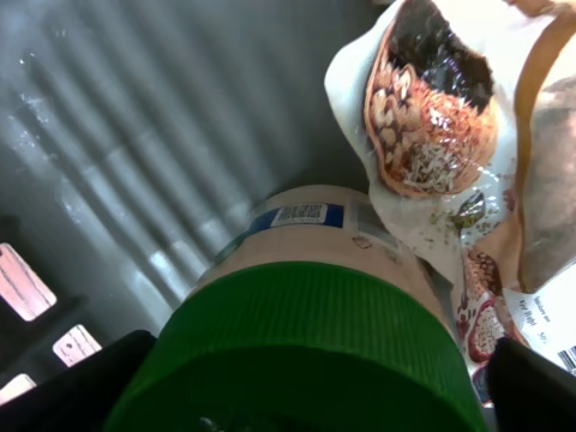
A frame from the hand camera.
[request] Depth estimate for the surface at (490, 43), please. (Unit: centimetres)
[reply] approx. 7.9 cm
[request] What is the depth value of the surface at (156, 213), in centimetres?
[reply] approx. 14.4 cm
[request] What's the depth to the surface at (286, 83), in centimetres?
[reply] approx. 12.2 cm
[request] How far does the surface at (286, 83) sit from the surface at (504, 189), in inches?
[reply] approx. 2.8 in
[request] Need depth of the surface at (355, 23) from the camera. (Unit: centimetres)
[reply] approx. 11.3 cm
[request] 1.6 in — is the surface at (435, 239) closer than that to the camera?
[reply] no
